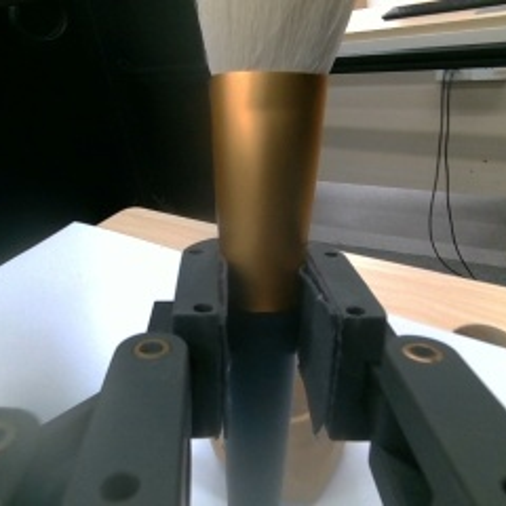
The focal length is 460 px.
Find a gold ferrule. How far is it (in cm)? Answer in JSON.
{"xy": [266, 104], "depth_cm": 7.1}
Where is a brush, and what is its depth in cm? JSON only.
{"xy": [270, 36], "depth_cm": 7.0}
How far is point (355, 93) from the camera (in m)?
1.435
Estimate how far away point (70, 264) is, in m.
0.572
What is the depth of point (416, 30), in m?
1.185
